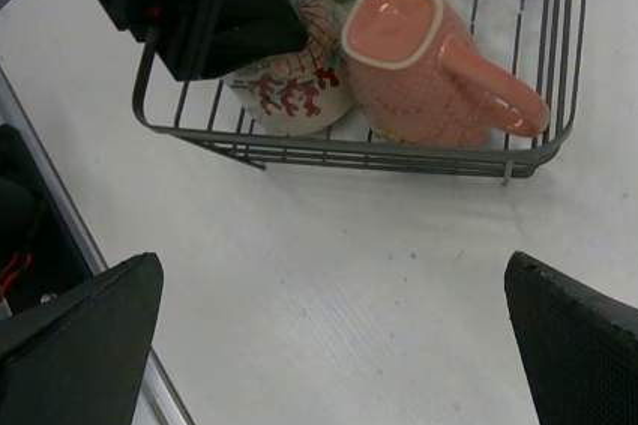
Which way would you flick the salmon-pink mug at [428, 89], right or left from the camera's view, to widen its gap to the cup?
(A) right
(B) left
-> (A)
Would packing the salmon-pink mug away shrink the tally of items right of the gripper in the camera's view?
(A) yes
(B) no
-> (A)
